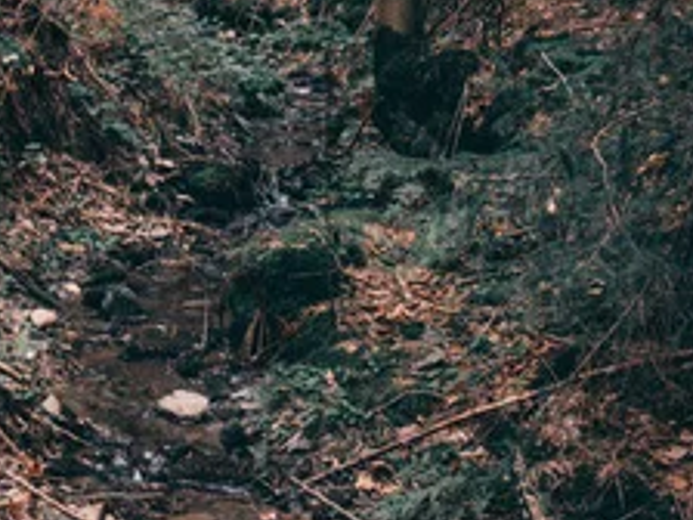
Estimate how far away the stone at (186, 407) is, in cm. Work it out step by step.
Endpoints: (157, 400), (209, 411)
True size ≈ 27.3 cm
Apparent size = √((209 - 157)² + (411 - 400)²) = 53 px
Focal length ≈ 1220 px
Distance from the camera = focal length × true size / apparent size = 1220 × 27.3 / 53 = 628.4 cm
